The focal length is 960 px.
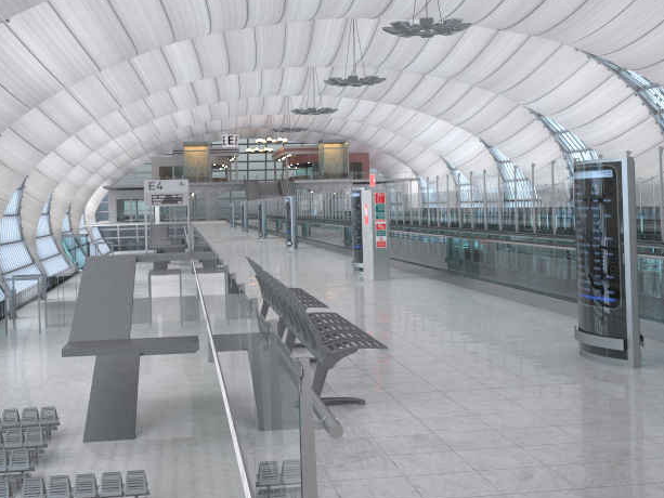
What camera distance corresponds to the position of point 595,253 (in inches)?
351

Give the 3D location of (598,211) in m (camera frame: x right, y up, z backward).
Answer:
(2.45, 0.35, -8.84)

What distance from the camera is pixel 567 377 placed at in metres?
8.29

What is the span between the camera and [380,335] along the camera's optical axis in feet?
36.9

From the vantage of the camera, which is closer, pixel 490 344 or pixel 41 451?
pixel 490 344

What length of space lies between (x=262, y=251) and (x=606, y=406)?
2633cm

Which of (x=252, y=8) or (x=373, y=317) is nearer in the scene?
(x=373, y=317)

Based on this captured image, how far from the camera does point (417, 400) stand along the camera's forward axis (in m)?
7.52

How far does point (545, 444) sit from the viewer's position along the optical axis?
607 centimetres

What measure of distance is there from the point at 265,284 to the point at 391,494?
19.9ft

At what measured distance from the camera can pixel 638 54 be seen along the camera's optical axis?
5280 centimetres

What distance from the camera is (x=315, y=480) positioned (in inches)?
114

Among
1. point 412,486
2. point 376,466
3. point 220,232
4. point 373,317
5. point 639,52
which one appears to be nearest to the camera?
point 412,486

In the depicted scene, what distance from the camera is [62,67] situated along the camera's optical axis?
46.6 metres

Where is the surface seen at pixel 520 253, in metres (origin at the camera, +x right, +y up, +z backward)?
(2.84, -0.07, -14.53)

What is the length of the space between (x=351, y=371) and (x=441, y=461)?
3.15 metres

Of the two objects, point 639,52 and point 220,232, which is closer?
point 639,52

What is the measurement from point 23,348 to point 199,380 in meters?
14.2

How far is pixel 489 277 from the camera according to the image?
16063 mm

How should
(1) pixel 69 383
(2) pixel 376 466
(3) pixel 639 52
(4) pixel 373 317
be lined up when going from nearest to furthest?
1. (2) pixel 376 466
2. (4) pixel 373 317
3. (1) pixel 69 383
4. (3) pixel 639 52

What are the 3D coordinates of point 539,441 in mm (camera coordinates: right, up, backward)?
(1311, -1208, -6149)

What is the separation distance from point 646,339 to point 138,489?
44.7ft

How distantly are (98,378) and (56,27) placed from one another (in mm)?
19986
